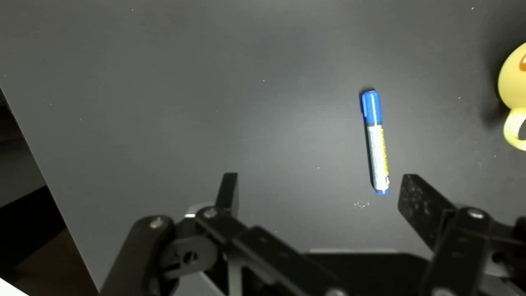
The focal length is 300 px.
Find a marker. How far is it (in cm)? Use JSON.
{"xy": [376, 144], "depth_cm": 36.5}
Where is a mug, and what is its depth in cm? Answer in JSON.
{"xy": [513, 78], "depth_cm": 31.7}
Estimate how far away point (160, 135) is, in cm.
39.7
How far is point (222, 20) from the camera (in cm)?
34.9
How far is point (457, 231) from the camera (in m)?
0.097
